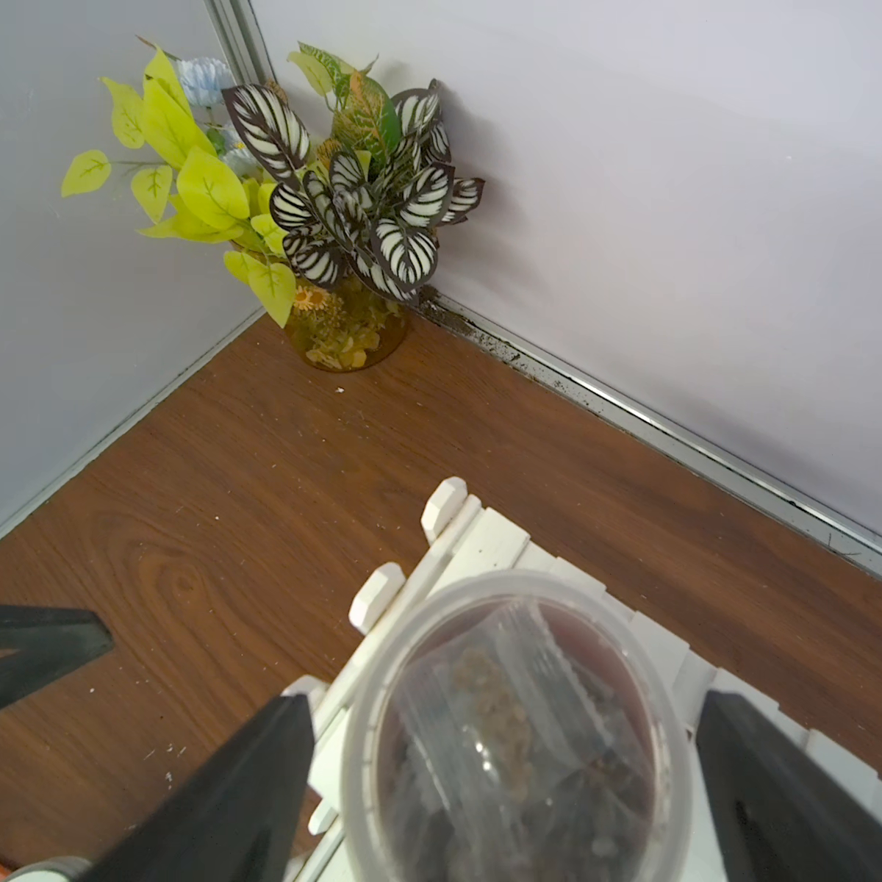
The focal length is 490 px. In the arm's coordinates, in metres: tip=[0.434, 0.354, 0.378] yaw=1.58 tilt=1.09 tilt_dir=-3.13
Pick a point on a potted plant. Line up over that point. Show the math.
Potted plant: at (328, 212)
Spot straight below the gripper: (499, 802)
Error right in the image ≈ -0.124 m
Error up in the image ≈ 0.316 m
Image right, in the arm's axes = (cos(yaw), sin(yaw)) = (cos(1.58), sin(1.58)) = (-0.009, 1.000)
Image up, in the arm's axes = (-sin(yaw), cos(yaw)) = (-1.000, -0.009)
Move = error right · image right + error up · image up = -0.124 · (-0.009, 1.000) + 0.316 · (-1.000, -0.009) = (-0.315, -0.127) m
Target = tip + move = (0.434, 0.354) + (-0.315, -0.127) = (0.119, 0.227) m
Distance to move = √((-0.315)² + (-0.127)²) = 0.340 m
Already lined up (within 0.02 m)? 0.340 ≥ 0.02, so no
